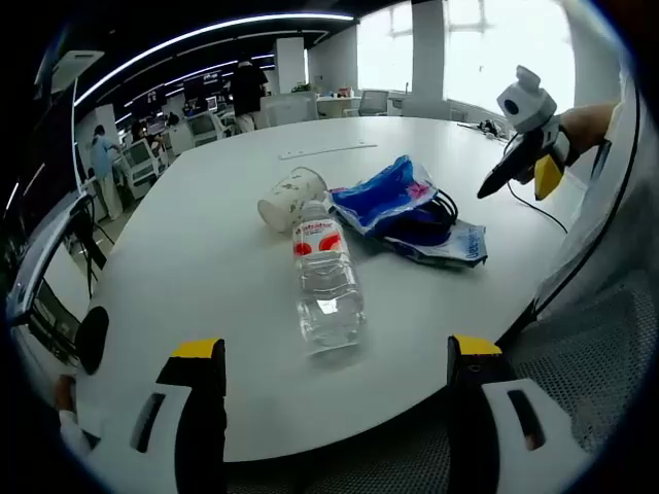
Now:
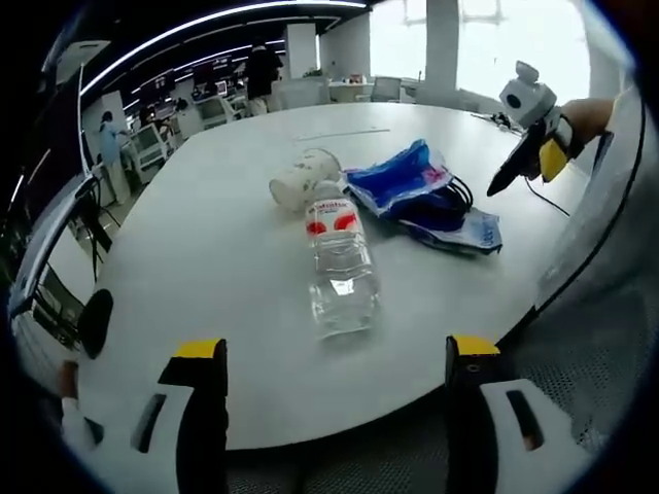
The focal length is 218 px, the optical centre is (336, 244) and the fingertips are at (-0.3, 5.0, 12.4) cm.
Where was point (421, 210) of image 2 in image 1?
[406, 226]
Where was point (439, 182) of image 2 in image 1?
[423, 198]
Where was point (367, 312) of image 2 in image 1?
[353, 328]
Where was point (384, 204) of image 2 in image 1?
[368, 222]
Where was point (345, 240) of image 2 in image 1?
[330, 260]
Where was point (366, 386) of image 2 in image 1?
[360, 399]
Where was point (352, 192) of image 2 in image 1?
[337, 212]
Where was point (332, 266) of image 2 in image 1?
[317, 286]
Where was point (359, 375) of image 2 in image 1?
[352, 388]
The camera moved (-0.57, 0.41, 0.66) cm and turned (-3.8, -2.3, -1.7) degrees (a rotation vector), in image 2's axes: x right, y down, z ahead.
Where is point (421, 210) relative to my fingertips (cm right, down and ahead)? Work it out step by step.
Match in image 1: (406, 226)
Lens distortion: small
Corrected for the turn = (406, 226) rotated by (3.8, 2.3, 1.7) degrees = (417, 213)
Parallax in x = 417 - 421 = -4 px, too small to triangulate
Estimated depth ≈ 25.5 cm
Right of the camera ≈ 10.6 cm
Down from the camera ≈ -4.3 cm
Offset = (right, down, depth) - fingertips = (10.6, -4.3, 25.5) - (-0.3, 5.0, 12.4) = (10.9, -9.3, 13.1) cm
Between the fingers? no
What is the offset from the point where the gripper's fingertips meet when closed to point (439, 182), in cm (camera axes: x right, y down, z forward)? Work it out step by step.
Match in image 1: (423, 198)
Lens distortion: too large to triangulate
Estimated depth ≈ 25.0 cm
Right of the camera ≈ 13.2 cm
Down from the camera ≈ -8.0 cm
Offset = (right, down, depth) - fingertips = (13.2, -8.0, 25.0) - (-0.3, 5.0, 12.4) = (13.5, -13.0, 12.6) cm
Between the fingers? no
